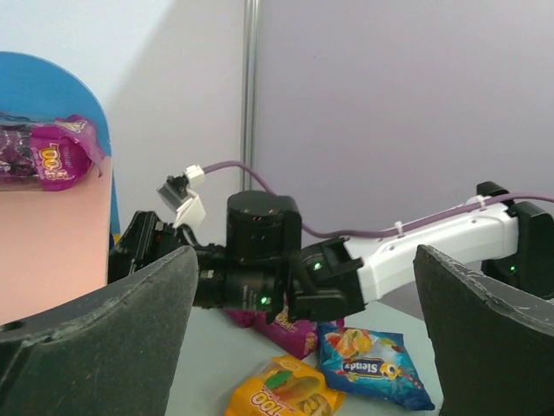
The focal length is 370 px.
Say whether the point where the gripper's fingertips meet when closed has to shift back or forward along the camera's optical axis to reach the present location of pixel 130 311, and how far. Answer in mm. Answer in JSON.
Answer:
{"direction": "back", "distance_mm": 52}

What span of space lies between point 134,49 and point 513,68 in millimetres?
732

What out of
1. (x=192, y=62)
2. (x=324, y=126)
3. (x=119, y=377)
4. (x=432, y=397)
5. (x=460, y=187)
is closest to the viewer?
(x=119, y=377)

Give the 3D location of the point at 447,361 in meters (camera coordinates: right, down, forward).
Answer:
(0.052, 0.047, 0.109)

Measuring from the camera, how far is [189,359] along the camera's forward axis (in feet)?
2.429

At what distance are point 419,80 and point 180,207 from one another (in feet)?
2.000

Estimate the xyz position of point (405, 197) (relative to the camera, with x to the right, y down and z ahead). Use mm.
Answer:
(304, -26, 853)

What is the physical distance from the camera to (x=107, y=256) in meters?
0.336

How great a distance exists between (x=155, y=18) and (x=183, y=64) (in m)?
0.108

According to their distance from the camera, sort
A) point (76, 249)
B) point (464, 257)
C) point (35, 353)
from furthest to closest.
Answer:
point (464, 257)
point (76, 249)
point (35, 353)

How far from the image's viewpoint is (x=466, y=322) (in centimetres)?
9.6

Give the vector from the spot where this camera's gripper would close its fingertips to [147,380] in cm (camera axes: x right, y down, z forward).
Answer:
(-4.8, 3.0, -4.2)

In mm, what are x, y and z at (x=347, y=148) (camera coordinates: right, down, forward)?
(176, -147, 911)

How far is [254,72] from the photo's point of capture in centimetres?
101.4

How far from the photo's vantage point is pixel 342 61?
85.8cm

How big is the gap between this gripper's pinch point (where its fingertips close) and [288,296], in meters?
0.230

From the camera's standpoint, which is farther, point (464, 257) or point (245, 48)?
point (245, 48)

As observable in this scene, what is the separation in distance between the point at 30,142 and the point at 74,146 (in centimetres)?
3.9

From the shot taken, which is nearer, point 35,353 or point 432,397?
point 35,353

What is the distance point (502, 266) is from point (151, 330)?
379 millimetres

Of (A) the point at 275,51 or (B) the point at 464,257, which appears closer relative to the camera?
(B) the point at 464,257

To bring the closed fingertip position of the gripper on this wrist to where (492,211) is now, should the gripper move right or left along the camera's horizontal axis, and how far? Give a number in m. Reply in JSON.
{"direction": "right", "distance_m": 0.212}

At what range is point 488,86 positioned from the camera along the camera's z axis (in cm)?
69.1

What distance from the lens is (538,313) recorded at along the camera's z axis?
0.244 ft

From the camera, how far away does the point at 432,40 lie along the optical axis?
731 mm

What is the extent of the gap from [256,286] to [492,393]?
287mm

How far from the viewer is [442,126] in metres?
0.762
